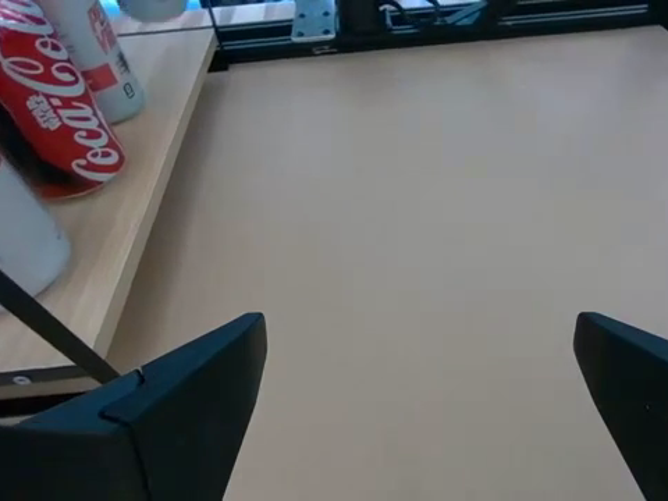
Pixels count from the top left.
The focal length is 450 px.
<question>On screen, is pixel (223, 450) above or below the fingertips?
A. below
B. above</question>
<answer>A.</answer>
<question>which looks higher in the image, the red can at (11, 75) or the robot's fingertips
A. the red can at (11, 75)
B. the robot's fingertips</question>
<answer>A.</answer>
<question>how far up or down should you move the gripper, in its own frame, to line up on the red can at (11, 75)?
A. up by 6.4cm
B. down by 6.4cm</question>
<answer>A.</answer>
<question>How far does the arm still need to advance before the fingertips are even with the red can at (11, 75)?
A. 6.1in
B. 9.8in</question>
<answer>A.</answer>
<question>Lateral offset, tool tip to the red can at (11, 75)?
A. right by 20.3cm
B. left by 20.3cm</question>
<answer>B.</answer>
